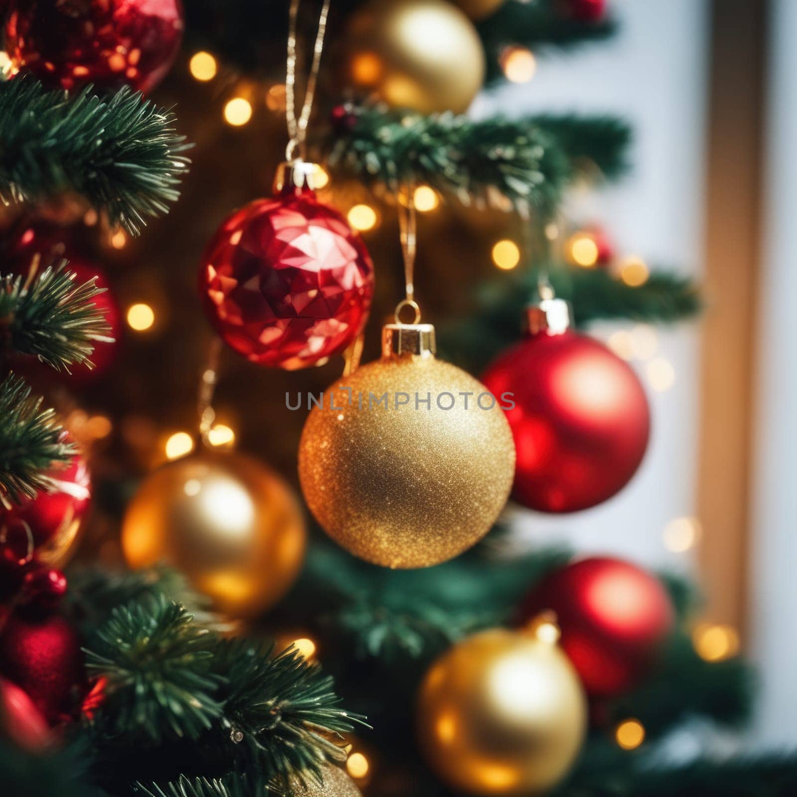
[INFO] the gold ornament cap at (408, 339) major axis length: 2 centimeters.
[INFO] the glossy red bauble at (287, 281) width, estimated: 6 centimeters.
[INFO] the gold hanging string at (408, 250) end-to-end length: 5 centimeters.
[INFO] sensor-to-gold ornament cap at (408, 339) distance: 38 centimeters.
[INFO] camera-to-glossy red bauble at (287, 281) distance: 37 centimeters.
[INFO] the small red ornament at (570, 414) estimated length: 8 centimeters.
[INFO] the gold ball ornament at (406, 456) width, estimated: 7 centimeters.
